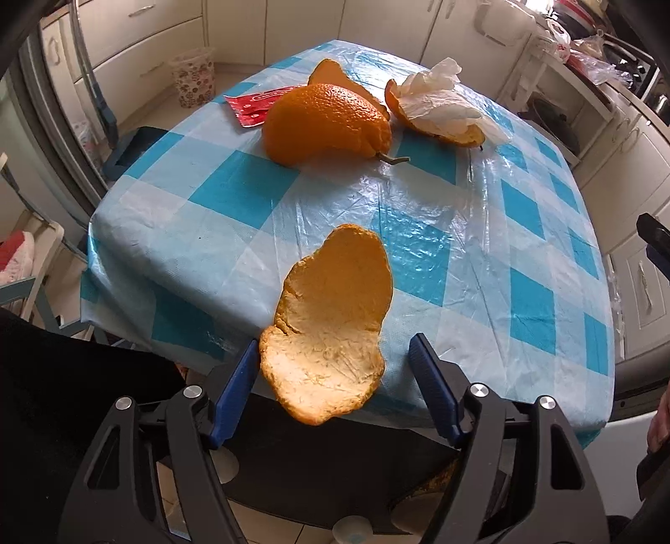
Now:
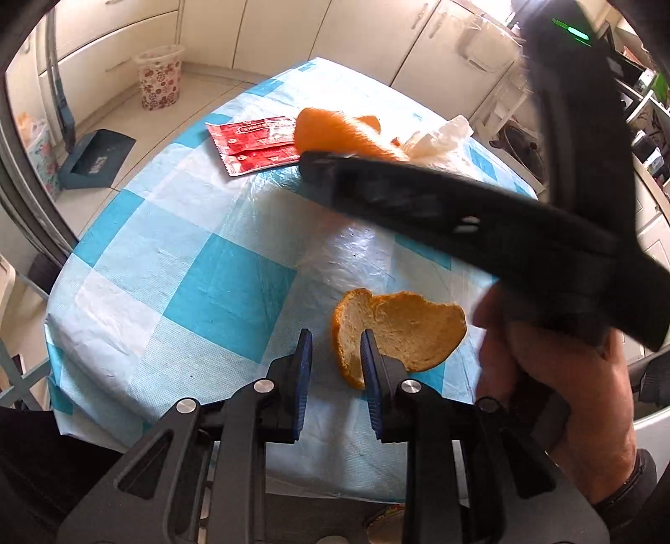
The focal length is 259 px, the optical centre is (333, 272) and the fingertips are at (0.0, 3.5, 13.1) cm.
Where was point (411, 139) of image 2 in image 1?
[406, 81]
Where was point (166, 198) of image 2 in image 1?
[202, 133]
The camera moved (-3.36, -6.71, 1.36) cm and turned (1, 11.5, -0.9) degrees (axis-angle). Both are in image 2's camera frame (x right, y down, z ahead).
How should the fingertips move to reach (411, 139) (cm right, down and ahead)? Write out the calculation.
Match in image 1: (406, 81)
Lens distortion: too large to triangulate
Depth: about 19.1 cm
Right of the camera: about 6.5 cm
Down from the camera: about -11.2 cm
Offset = (right, down, depth) - fingertips = (6.5, -11.2, 19.1) - (0.0, 3.5, 13.1) = (6.5, -14.7, 6.0) cm
Between the fingers? no
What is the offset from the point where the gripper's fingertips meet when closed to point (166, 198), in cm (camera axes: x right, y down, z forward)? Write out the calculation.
Match in image 1: (202, 133)
Lens distortion: too large to triangulate
Depth: about 13.6 cm
Right of the camera: about -10.7 cm
Down from the camera: about -4.8 cm
Offset = (right, down, depth) - fingertips = (-10.7, -4.8, 13.6) - (0.0, 3.5, 13.1) = (-10.7, -8.3, 0.5) cm
Between the fingers? no
